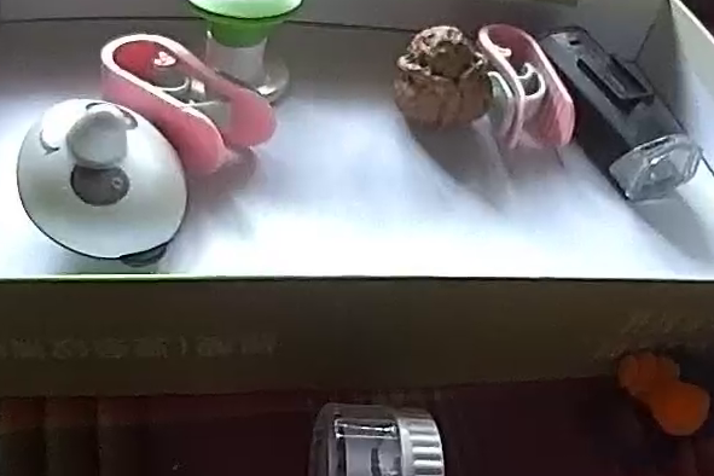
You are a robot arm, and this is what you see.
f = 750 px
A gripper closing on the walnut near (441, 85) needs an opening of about 0.025 metres.
